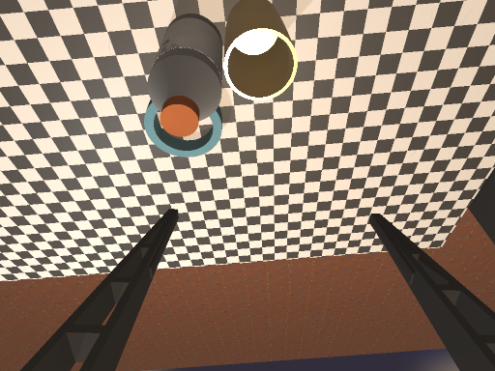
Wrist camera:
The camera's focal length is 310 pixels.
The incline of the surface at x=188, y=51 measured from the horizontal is 89 degrees.
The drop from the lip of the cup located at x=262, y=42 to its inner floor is 9.3 centimeters.
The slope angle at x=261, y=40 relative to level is 0 degrees.
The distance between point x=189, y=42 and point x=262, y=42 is 10.4 centimeters.
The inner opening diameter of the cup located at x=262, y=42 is 5.8 centimeters.
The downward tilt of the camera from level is 45 degrees.
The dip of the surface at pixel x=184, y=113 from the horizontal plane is 0 degrees.
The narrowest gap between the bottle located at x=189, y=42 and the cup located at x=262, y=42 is 0.5 centimeters.
